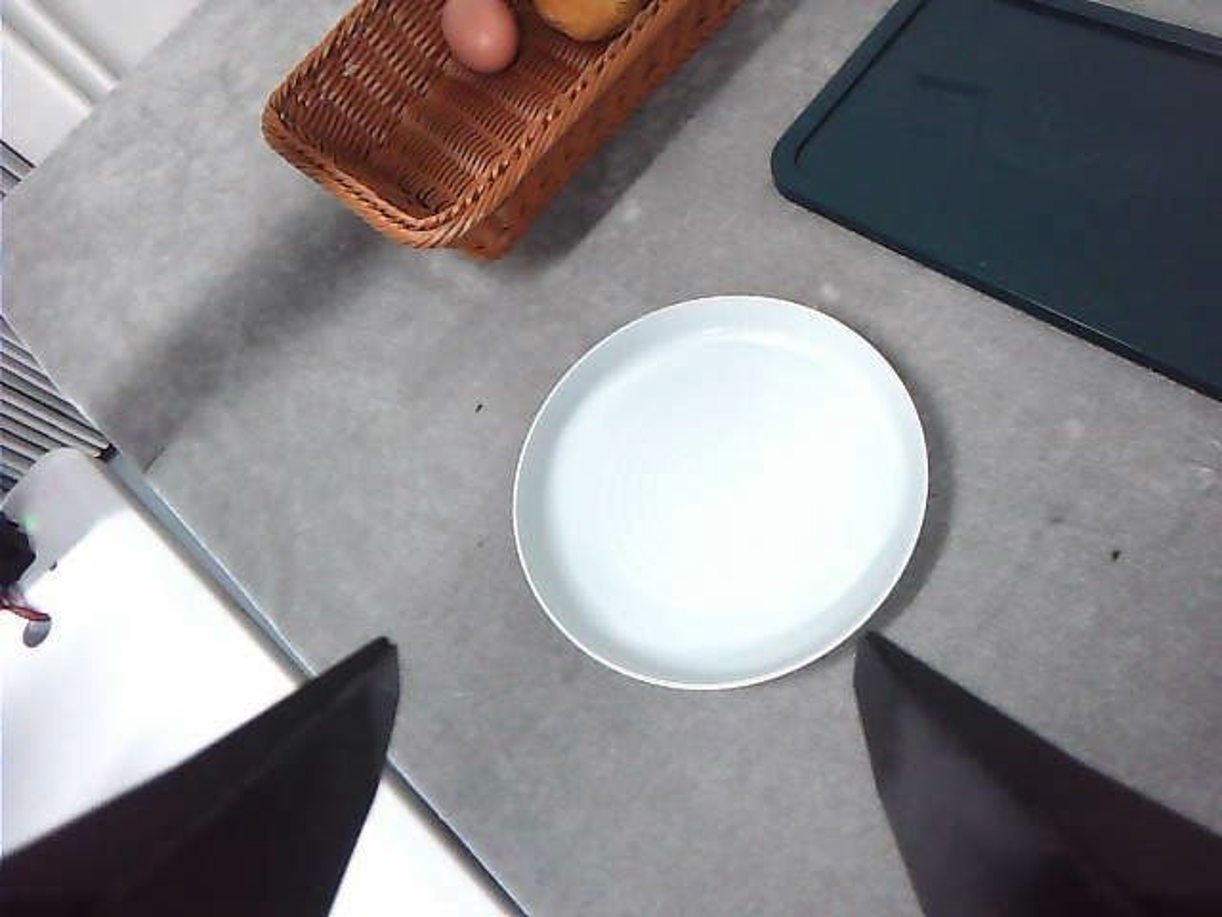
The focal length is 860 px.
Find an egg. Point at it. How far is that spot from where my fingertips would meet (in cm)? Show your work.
Where the fingertips would meet: pixel (633, 662), depth ≈ 12.3 cm
Egg: pixel (482, 48), depth ≈ 50.4 cm
Ahead = object depth − fingertip depth = 50.4 − 12.3 = 38.1 cm
Right of the fingertips ≈ -8.5 cm
Down from the fingertips ≈ -26.7 cm
Total distance = √(ahead² + right² + down²) = √(38.1² + (-8.5)² + (-26.7)²) = 47.3 cm
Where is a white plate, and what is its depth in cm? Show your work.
Position in the image: (718, 488)
Edge pixels: (531, 587), (910, 397)
Apparent size = √((910 − 531)² + (587 − 397)²) = 424 px
True size ≈ 18.4 cm
Depth = focal length × true size / apparent size = 860 × 18.4 / 424 = 37.3 cm
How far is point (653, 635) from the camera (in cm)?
37.1
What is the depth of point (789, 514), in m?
0.375
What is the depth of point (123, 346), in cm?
56.4
